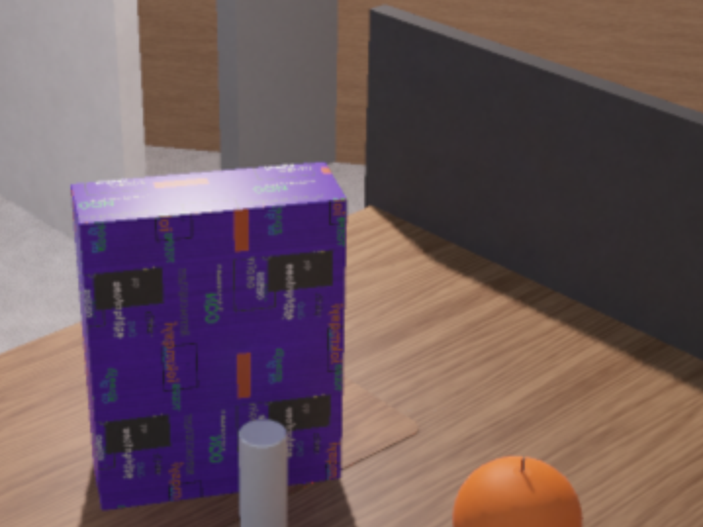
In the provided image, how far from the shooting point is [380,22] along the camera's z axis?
4.324 ft

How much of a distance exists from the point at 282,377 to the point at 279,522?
0.095 m

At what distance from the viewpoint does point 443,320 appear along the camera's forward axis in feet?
3.977

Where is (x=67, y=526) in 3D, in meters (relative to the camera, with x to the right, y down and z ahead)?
(-0.189, 0.175, 0.956)

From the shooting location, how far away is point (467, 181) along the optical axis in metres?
1.300

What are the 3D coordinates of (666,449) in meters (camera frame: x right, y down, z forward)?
(0.230, 0.136, 1.053)

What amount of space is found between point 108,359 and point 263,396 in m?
0.109

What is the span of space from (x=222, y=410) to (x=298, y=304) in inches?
3.57

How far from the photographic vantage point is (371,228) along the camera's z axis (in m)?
1.362

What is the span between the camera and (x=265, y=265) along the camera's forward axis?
0.915 m

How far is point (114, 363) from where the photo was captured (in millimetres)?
920

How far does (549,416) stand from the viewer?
3.569 ft

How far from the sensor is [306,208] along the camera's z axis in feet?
2.966

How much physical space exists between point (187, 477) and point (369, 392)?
0.619 feet
